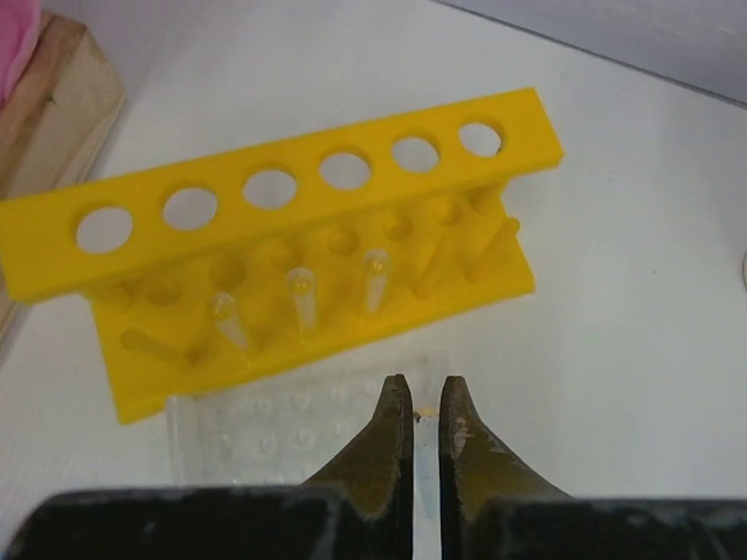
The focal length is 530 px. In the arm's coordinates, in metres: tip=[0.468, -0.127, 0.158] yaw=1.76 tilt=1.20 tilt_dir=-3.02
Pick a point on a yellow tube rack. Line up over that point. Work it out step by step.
Yellow tube rack: at (290, 278)
Spot straight below the gripper: (384, 436)
Gap right in the image ≈ -0.047 m
Gap up in the image ≈ 0.053 m
Image right, in the arm's axes = (cos(yaw), sin(yaw)) = (cos(1.76), sin(1.76)) = (-0.188, 0.982)
Image up, in the arm's axes = (-sin(yaw), cos(yaw)) = (-0.982, -0.188)
Move = gap right × image right + gap up × image up = -0.047 × (-0.188, 0.982) + 0.053 × (-0.982, -0.188) = (-0.043, -0.056) m
Goal = tip + move = (0.468, -0.127) + (-0.043, -0.056) = (0.425, -0.183) m
Distance to move = √((-0.043)² + (-0.056)²) = 0.071 m
Lined up before moving (within 0.02 m)? 0.071 ≥ 0.02, so no
